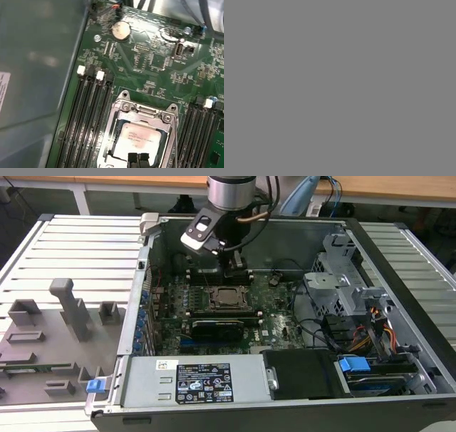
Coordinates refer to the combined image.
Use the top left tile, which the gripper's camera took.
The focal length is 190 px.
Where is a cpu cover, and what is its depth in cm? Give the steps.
Position in the image: (145, 111)
Opposite edges: (105, 130), (172, 148)
Apparent size = √((172 − 105)² + (148 − 130)²) = 69 px
Actual size ≈ 7.6 cm
Depth = focal length × actual size / apparent size = 190 × 7.6 / 69 = 20.9 cm
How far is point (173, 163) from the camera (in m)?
0.21
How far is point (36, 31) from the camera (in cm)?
12.3
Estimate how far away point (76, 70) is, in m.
0.21
